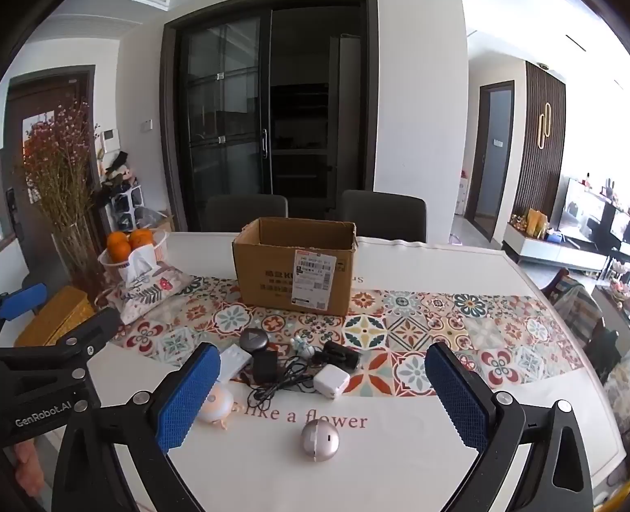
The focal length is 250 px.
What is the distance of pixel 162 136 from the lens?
5.052 feet

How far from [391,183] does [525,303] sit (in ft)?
3.968

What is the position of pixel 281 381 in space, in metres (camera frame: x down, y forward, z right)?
(0.192, 0.350, -0.053)

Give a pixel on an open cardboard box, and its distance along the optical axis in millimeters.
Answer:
(296, 263), 465 millimeters

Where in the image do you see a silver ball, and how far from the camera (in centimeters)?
(319, 439), 25.8 centimeters

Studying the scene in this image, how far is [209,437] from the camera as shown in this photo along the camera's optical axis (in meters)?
0.273

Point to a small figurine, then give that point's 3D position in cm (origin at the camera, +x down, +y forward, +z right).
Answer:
(303,346), at (15.4, 41.1, -2.0)

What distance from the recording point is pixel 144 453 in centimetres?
4.0

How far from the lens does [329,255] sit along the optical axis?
0.445 meters

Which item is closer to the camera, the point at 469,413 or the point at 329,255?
the point at 469,413

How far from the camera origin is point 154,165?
1.659 m

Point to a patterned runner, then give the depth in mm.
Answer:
(441, 331), 462 mm

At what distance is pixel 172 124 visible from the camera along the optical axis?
1.547m

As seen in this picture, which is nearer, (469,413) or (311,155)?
(469,413)

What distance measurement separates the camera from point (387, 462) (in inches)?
9.60

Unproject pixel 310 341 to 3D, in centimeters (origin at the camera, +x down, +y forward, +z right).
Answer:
(16.1, 45.4, -1.0)

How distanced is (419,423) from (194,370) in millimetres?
356

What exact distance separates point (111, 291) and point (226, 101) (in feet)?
5.097

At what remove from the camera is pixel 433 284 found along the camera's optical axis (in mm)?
610

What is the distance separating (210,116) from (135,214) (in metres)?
1.008

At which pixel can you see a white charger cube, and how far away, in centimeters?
[332, 380], 34.4 centimeters
